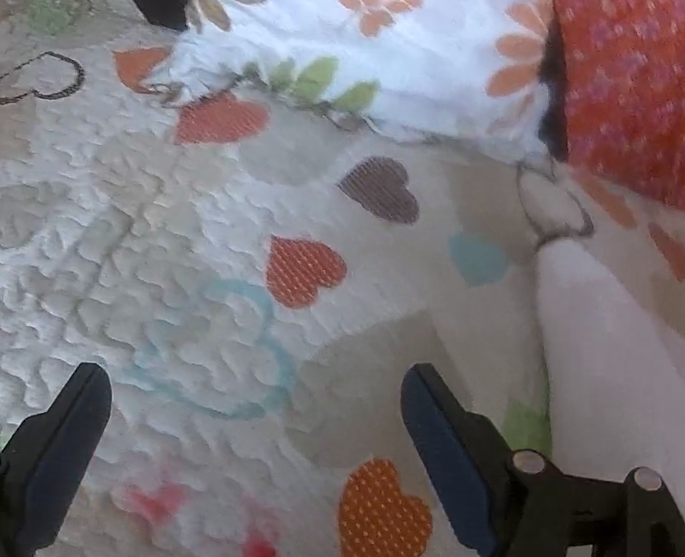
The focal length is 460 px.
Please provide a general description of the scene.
The view looks down upon a pale quilted cover decorated with hearts in several colours. A white fabric item with a floral print and a red patterned fabric item lie along the top, and a plain pale item rests at the right. Two dark gripper fingers extend into the lower part of the view.
Estimate the true distance between the heart-patterned quilt located at (x=115, y=224) and the point located at (x=624, y=343). Use cm. No need to be exact. Format: JSON
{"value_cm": 36}
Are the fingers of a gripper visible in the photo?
Yes, two gripper fingers are visible.
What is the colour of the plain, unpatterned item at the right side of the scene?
It is a pale pinkish white.
